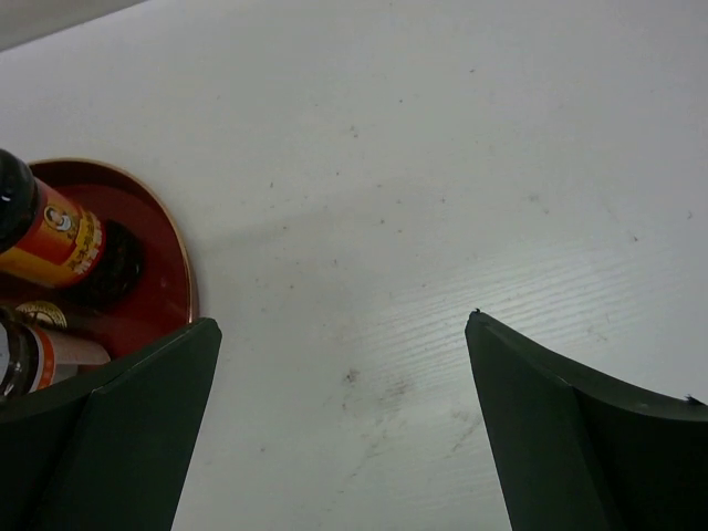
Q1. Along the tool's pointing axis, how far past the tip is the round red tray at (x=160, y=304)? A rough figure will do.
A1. 4 inches.

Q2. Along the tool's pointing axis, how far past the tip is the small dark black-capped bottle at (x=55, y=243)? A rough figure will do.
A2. 4 inches.

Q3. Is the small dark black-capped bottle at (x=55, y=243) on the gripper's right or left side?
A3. Left.

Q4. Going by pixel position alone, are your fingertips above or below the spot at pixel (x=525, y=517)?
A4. Above.

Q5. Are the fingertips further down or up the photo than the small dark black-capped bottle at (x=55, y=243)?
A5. Down.

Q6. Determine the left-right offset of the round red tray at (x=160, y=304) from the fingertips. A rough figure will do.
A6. 5 inches left.

